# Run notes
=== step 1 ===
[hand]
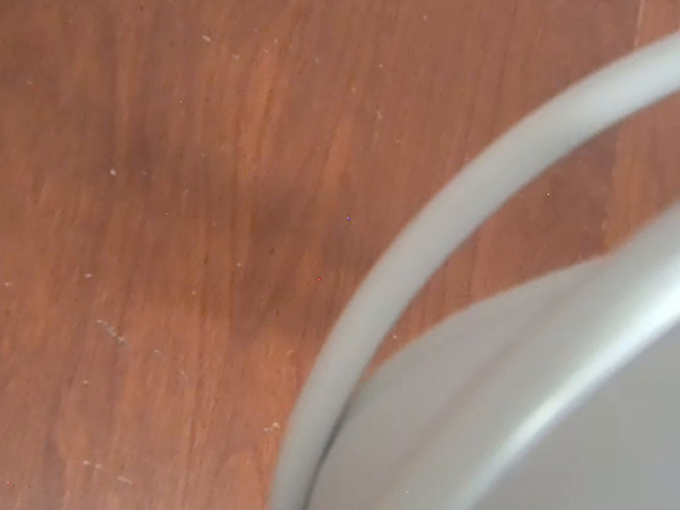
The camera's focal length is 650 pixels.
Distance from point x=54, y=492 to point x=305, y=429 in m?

The distance of point x=305, y=429 from point x=54, y=492 is about 0.134 metres.

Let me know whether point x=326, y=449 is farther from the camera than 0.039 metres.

Yes

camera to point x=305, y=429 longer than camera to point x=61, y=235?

No

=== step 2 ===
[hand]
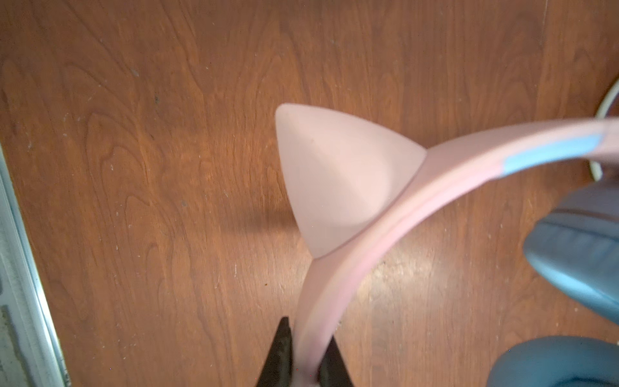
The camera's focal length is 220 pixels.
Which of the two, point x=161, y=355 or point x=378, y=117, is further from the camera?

Comparing how far point x=161, y=355 and point x=378, y=117 are from the camera, the farther is point x=161, y=355.

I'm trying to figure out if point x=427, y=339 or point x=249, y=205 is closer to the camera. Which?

The nearer to the camera, of point x=427, y=339 and point x=249, y=205, is point x=249, y=205.

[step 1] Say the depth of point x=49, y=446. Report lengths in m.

The camera sees point x=49, y=446 at a depth of 0.184 metres.

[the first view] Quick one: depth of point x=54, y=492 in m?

The camera sees point x=54, y=492 at a depth of 0.186 metres.

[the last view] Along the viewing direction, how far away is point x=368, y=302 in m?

Point x=368, y=302 is at a depth of 0.252 metres.

